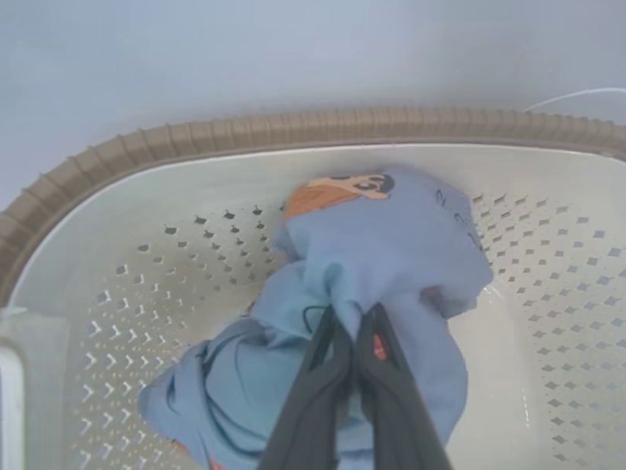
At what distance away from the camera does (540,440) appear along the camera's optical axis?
22.1cm

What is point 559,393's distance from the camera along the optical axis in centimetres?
22.1

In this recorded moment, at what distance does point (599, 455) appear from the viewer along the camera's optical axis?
196 mm

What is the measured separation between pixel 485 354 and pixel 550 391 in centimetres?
4.7

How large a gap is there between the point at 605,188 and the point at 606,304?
84 mm

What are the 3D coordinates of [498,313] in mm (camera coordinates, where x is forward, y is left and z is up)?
(245, -128, -54)

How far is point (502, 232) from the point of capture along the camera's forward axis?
0.634ft

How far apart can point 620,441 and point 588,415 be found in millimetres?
21

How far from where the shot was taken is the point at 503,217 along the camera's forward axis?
0.597ft

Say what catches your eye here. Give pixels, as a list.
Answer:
- crumpled blue garment [379, 246]
- cream basket [349, 128]

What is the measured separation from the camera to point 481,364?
23.9cm

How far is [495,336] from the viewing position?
24.1 cm

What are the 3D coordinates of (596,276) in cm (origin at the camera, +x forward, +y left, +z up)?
(19.1, -15.8, -2.3)

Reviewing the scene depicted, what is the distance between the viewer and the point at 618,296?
18.4cm

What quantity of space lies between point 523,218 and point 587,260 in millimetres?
49
